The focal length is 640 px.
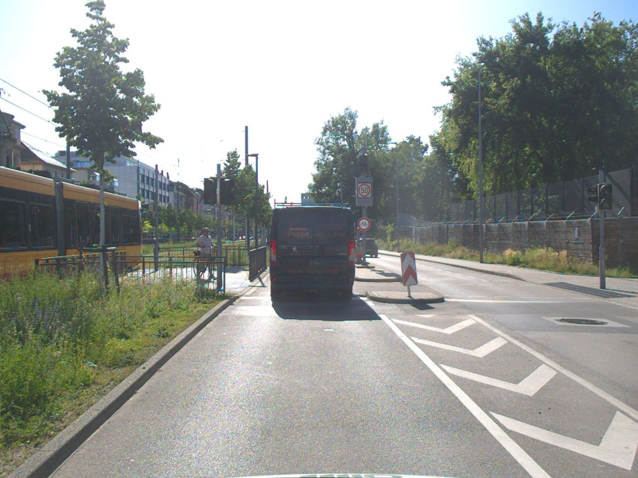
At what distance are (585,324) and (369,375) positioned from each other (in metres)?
6.15

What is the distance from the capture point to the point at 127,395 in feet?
19.0

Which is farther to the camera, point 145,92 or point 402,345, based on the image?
point 145,92

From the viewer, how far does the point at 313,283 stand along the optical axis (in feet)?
48.0

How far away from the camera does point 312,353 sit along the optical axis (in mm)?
8459

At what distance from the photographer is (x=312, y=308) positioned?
13465mm

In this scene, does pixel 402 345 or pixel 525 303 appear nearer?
pixel 402 345

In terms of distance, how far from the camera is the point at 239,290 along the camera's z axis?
1750 cm

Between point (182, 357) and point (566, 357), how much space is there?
4.90 meters

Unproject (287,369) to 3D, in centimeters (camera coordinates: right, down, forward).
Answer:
(-36, 140, 726)

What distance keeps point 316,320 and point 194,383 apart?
17.5 feet

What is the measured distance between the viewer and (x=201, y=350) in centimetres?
850

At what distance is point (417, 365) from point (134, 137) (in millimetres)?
9042

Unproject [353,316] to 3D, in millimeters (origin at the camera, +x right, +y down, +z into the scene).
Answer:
(664, 1416, 12312)

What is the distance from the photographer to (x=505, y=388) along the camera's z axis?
21.2ft

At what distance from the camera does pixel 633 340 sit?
987cm

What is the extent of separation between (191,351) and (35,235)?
12573 mm

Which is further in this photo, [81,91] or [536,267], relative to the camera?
[536,267]

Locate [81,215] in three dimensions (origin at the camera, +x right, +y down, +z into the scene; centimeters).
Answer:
(-837, -80, 2268)

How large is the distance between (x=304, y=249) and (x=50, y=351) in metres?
9.20

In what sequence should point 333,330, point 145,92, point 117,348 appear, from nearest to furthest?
1. point 117,348
2. point 333,330
3. point 145,92

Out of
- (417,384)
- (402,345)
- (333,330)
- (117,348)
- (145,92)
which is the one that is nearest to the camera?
(417,384)

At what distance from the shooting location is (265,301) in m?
14.9
